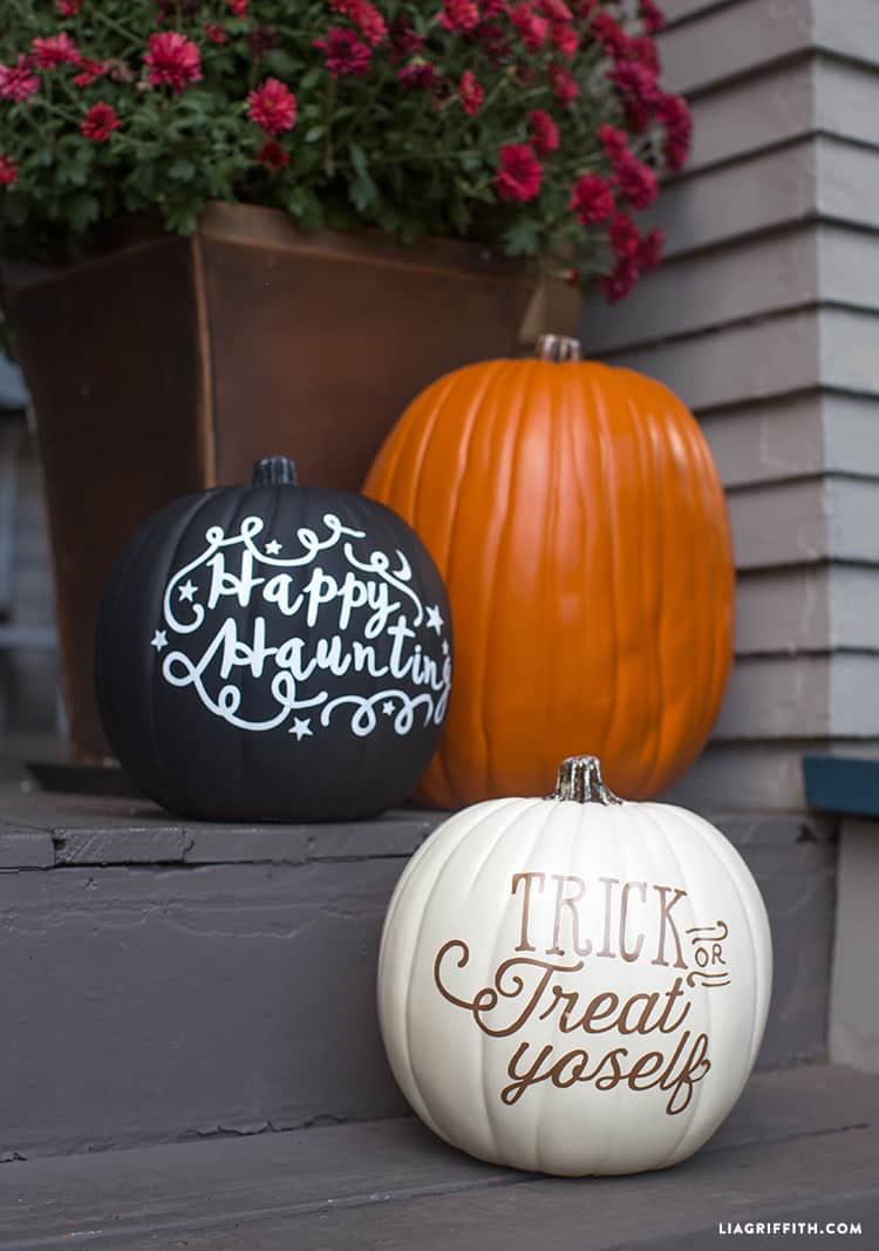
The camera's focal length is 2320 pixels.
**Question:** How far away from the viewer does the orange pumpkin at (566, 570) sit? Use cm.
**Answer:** 167.2cm

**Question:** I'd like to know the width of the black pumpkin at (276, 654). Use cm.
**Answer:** 23.6cm

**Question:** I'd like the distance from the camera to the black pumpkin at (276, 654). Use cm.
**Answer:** 148.7cm

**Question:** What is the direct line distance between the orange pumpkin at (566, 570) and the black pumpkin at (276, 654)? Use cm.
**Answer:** 27.7cm

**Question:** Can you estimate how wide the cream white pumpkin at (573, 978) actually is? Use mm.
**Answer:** 240mm

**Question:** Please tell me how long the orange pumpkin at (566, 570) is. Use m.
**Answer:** 0.332m

